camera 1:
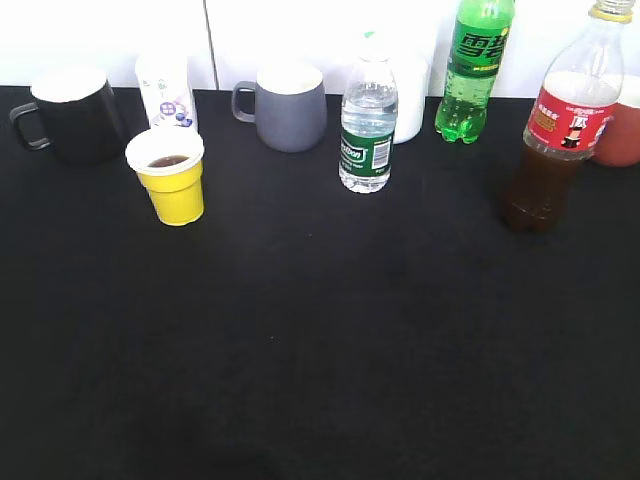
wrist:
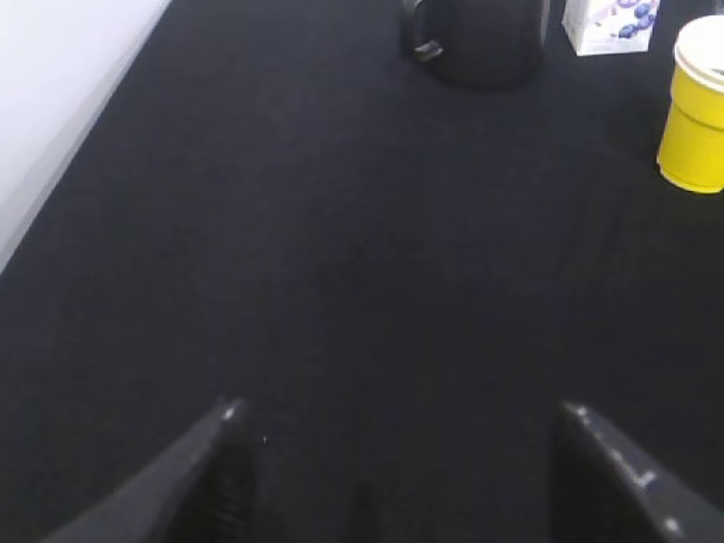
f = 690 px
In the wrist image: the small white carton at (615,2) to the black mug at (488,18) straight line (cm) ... 10.4
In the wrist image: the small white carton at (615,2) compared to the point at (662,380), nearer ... point at (662,380)
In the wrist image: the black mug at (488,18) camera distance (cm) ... 46.5
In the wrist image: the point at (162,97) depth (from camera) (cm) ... 50.3
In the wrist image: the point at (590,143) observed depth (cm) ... 45.2
